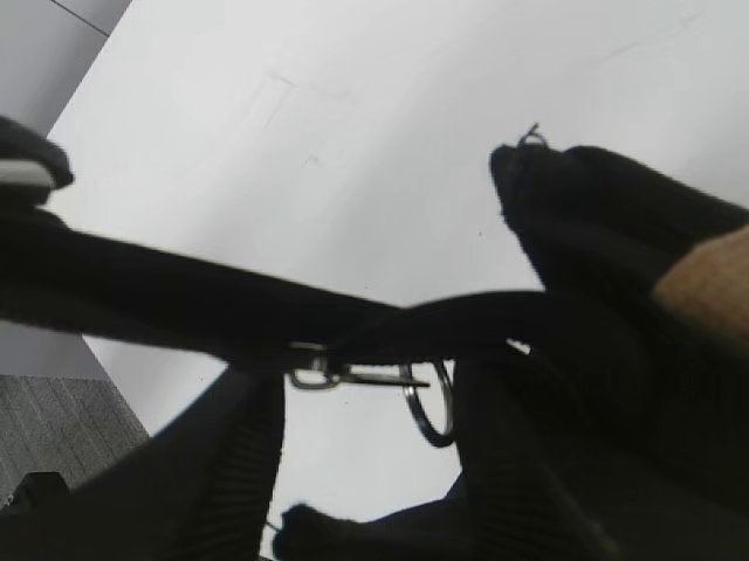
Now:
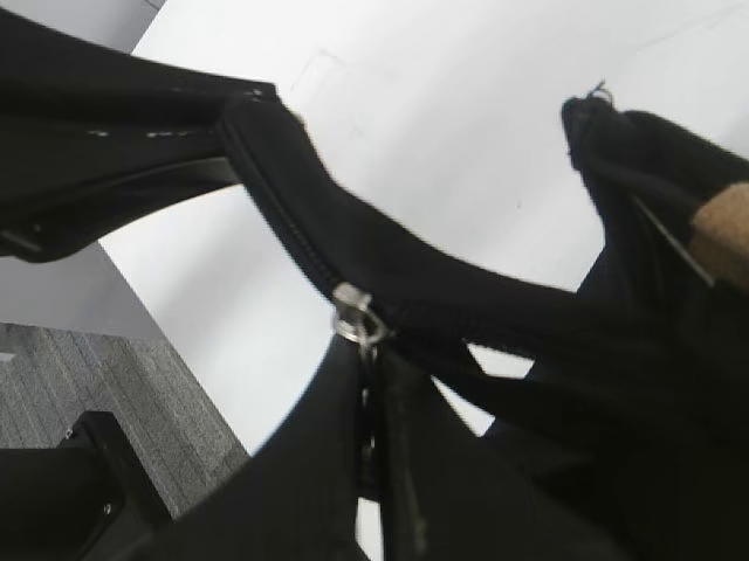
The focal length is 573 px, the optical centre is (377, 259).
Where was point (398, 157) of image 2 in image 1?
[355, 185]
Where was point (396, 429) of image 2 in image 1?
on the gripper
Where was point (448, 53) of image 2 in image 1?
[403, 74]
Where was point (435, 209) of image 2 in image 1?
[396, 240]
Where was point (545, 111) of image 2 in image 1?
[507, 132]
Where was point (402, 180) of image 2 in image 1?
[360, 210]
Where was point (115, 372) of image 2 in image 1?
[90, 411]
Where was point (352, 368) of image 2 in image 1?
on the gripper
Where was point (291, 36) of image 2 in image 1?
[242, 62]
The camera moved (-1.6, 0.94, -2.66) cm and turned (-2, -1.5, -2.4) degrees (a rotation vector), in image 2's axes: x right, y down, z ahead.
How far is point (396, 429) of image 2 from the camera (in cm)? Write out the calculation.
Match in image 1: it moves with the camera, so can't triangulate
Depth ~ 8.2 cm
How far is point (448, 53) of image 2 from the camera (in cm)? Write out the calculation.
Match in image 1: (403, 74)
Lens distortion: small
Corrected for the turn = (403, 74) rotated by (2, 1.5, 2.4) degrees = (427, 53)
Parallax in x = 427 - 448 = -21 px
Pixels from centre = 427 - 377 = 50 px
Depth = (focal length * move right - pixels from centre * move ahead) / parallax = (573 * (-1.6) - 50 * (-2.66)) / (-21) = (-916.8 - (-133)) / (-21) = -783.8 / (-21) = 37.3 cm
